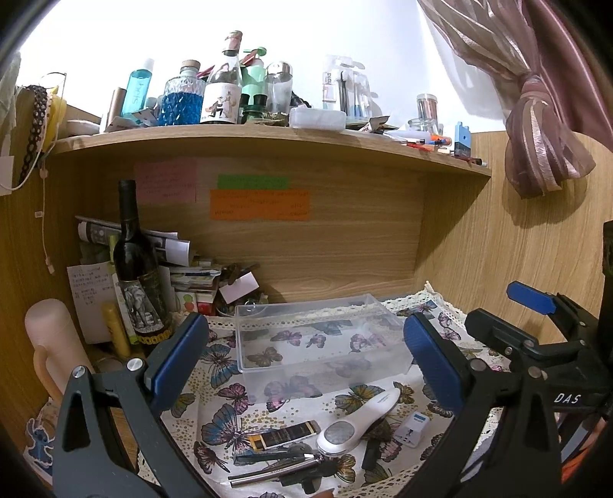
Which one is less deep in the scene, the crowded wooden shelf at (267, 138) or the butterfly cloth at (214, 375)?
the crowded wooden shelf
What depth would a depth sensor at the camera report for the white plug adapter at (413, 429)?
21.1 cm
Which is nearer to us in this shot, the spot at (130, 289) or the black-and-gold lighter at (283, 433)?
the black-and-gold lighter at (283, 433)
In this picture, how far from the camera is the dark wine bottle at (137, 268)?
26.0 cm
